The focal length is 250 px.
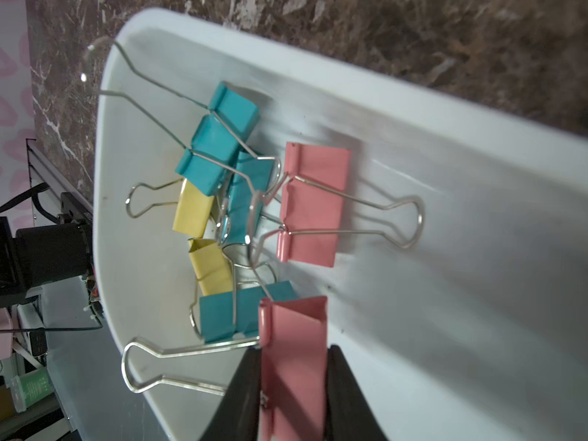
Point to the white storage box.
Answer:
(434, 153)

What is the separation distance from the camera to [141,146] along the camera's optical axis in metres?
0.13

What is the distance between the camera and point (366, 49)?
11.0cm

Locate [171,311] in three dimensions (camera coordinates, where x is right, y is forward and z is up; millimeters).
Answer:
(-84, 166, -58)

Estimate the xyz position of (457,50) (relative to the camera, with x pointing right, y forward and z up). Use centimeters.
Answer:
(6.0, 9.3, 5.9)

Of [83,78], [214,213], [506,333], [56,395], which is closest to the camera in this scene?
[506,333]

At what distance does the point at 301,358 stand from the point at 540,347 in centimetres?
8.5

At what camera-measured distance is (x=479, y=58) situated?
0.295ft

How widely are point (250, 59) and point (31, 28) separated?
1.753 ft

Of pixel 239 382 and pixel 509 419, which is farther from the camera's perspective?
pixel 509 419

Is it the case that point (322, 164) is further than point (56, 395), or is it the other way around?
point (56, 395)

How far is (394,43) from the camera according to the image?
0.10 m

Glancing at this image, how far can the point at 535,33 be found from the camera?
8.2 cm

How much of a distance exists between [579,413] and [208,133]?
18.0 centimetres

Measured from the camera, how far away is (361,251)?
4.73 inches

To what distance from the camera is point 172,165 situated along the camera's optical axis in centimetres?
14.6

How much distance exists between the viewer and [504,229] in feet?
0.29

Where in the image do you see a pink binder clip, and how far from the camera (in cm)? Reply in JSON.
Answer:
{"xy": [293, 335], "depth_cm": 7.9}

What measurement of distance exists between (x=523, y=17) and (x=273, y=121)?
0.332 ft
